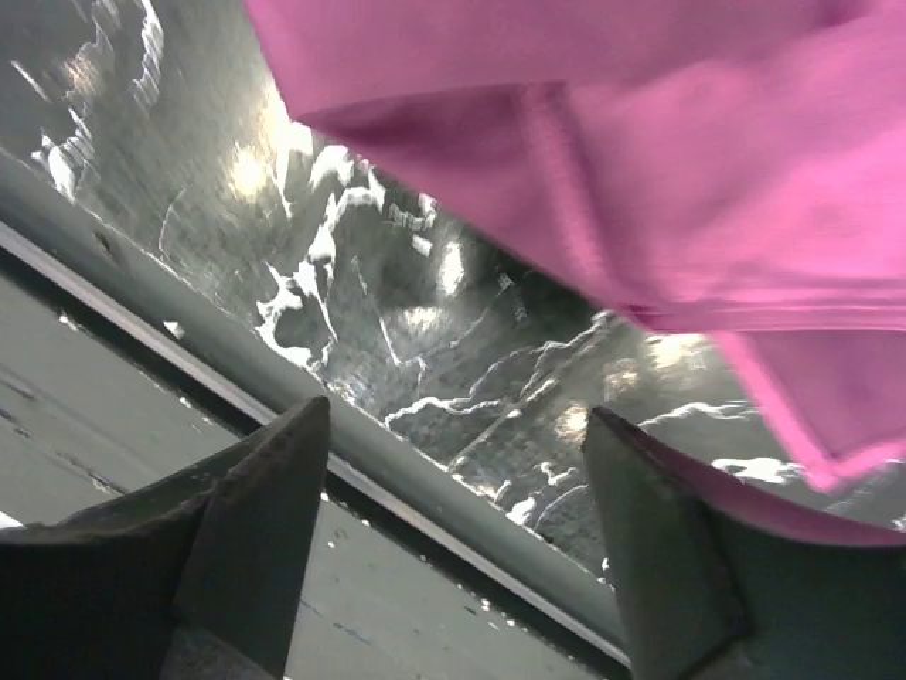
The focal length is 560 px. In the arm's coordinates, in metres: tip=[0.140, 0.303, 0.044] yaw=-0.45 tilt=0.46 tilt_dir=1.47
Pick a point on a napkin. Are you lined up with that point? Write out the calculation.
Napkin: at (666, 156)
Spot straight below the gripper: (471, 359)
Offset right in the image ≈ 0.051 m
Offset up in the image ≈ 0.064 m
Image right, in the arm's axes = (cos(yaw), sin(yaw)) = (cos(-0.45), sin(-0.45)) = (0.900, -0.435)
Image up, in the arm's axes = (-sin(yaw), cos(yaw)) = (0.435, 0.900)
Move = offset right · image right + offset up · image up = 0.051 · (0.900, -0.435) + 0.064 · (0.435, 0.900) = (0.074, 0.035) m
Goal = tip + move = (0.140, 0.303) + (0.074, 0.035) = (0.214, 0.338) m
Length of the move = √(0.074² + 0.035²) = 0.082 m
Lined up (within 0.02 m)? 0.082 ≥ 0.02, so no
